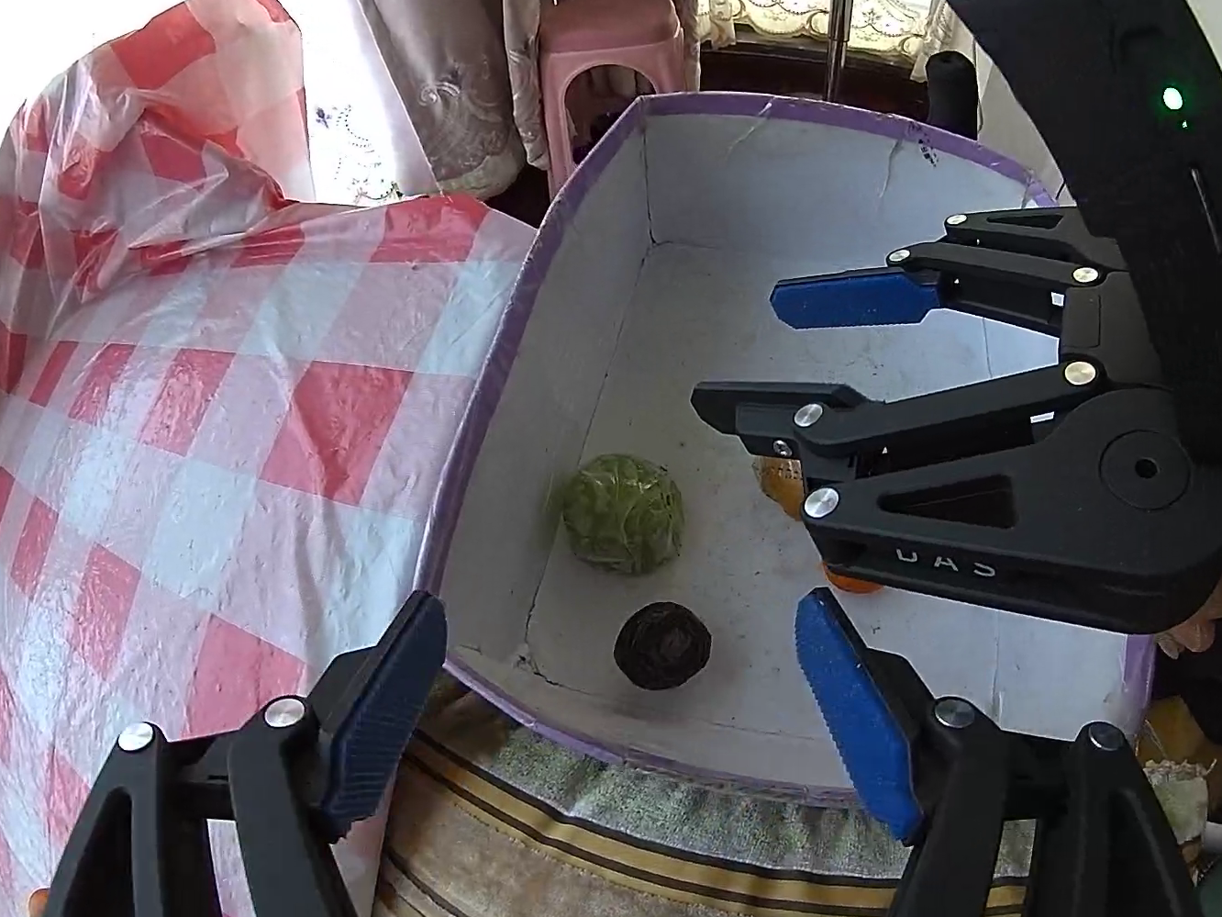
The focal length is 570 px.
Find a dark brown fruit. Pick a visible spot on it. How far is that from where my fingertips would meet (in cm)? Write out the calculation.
Where the fingertips would meet: pixel (621, 603), depth ≈ 13.1 cm
Dark brown fruit: pixel (661, 645), depth ≈ 23.4 cm
Forward = object depth - fingertip depth = 23.4 - 13.1 = 10.3 cm
Right of the fingertips ≈ 1.7 cm
Down from the fingertips ≈ 4.7 cm
Straight-line distance = sqrt(forward^2 + right^2 + down^2) = sqrt(10.3^2 + 1.7^2 + 4.7^2) = 11.4 cm
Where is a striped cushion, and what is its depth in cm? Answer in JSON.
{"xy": [620, 902], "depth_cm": 12.0}
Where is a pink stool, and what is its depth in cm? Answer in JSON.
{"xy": [611, 44], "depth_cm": 84.5}
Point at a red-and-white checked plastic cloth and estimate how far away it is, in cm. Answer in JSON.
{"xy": [161, 416], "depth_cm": 21.4}
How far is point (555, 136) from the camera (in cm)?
104.1
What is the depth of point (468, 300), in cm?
21.6
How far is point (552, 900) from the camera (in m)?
0.122
